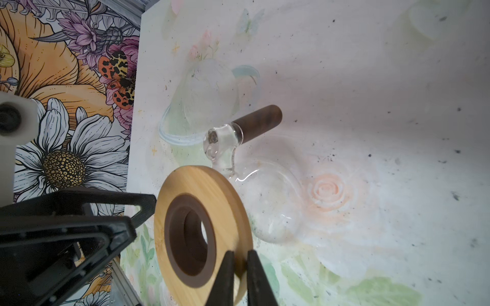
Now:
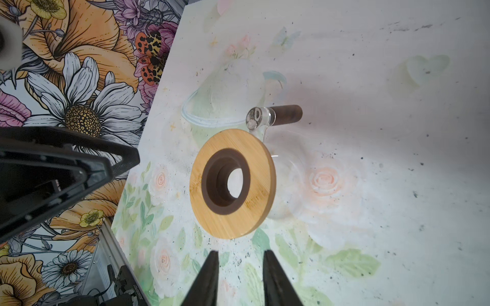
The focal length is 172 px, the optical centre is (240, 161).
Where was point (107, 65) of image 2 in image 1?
[74, 101]
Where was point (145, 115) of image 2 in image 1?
[129, 141]
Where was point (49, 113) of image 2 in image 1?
[25, 168]
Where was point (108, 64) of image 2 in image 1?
[75, 100]
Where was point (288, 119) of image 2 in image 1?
[264, 128]
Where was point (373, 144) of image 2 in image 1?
[382, 134]
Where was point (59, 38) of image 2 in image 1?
[13, 87]
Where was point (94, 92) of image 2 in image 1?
[68, 133]
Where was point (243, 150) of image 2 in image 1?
[201, 196]
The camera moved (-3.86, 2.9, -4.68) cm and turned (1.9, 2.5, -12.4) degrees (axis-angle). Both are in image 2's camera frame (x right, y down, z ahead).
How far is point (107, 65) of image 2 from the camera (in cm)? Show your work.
In image 1: (74, 101)
Lens distortion: small, but non-square pixels can throw off triangulation
Estimated depth ≈ 48.3 cm
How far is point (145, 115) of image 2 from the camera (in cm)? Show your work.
In image 1: (129, 141)
Lens distortion: small
With the camera's turn undone = (129, 141) rotated by (-1.9, -2.5, 12.4) degrees = (125, 122)
Disparity in x = 125 - 145 = -20 px
Pixels from centre = 125 - 240 = -115 px
Depth = (focal length × move right - pixels from centre × move ahead) / disparity = (172 × (-3.86) - (-115) × (-4.68)) / (-20) = (-663.92 - 538.2) / (-20) = -1202.12 / (-20) = 60.1 cm
